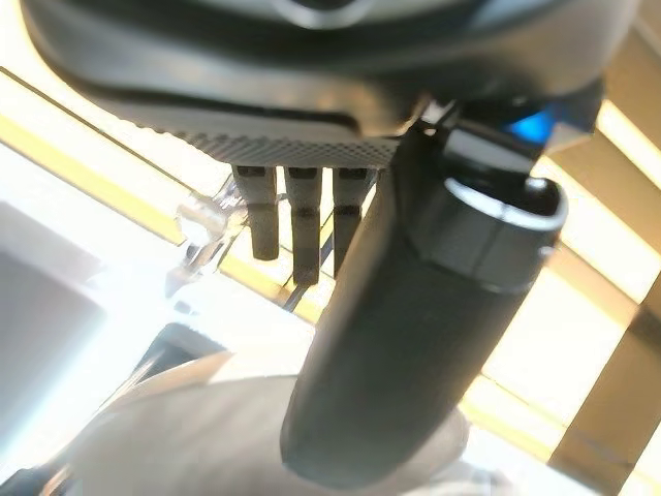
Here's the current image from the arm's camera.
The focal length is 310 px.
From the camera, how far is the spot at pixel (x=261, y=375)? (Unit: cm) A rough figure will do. ~14 centimetres
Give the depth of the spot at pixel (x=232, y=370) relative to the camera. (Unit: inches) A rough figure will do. ~5 inches
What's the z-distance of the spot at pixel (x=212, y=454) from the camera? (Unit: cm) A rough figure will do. ~13 centimetres
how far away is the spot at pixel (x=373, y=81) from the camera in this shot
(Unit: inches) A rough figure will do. ~2 inches
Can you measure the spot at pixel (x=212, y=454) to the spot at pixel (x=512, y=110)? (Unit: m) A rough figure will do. ~0.16 metres
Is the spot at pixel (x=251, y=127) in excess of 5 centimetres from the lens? yes
